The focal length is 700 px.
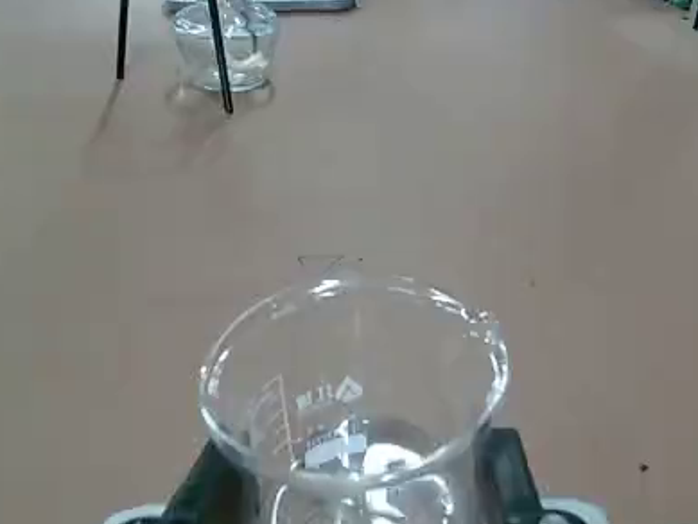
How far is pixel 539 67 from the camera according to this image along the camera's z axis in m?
0.560

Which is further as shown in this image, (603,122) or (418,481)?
(603,122)

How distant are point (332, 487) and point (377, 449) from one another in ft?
0.148

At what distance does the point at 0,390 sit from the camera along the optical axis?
26.9cm

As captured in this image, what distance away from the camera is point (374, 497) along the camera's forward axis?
13.5cm

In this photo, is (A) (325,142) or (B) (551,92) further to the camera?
(B) (551,92)

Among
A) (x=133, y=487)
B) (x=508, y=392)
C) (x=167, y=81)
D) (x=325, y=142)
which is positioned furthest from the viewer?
(x=167, y=81)

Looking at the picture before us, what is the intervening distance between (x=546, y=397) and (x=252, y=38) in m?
0.349

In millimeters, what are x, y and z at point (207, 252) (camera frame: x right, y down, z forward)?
(-67, -5, 342)

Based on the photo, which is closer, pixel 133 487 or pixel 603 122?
pixel 133 487

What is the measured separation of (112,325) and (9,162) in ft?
0.597

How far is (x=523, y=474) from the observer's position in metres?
0.125

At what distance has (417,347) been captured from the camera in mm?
169

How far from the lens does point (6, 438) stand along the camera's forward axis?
25.0cm

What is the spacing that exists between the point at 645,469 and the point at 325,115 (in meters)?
0.323

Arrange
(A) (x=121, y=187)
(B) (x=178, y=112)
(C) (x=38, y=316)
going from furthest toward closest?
(B) (x=178, y=112) → (A) (x=121, y=187) → (C) (x=38, y=316)

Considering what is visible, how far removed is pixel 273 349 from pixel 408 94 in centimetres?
37.9

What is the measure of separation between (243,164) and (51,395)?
19.1 centimetres

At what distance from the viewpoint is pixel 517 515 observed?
11.1cm

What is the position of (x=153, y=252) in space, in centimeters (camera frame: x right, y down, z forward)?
(-9.3, -0.5, 34.3)

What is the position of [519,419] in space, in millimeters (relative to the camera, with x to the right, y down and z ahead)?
(62, 56, 250)

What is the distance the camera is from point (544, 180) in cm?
39.7

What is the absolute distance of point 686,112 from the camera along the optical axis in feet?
1.587
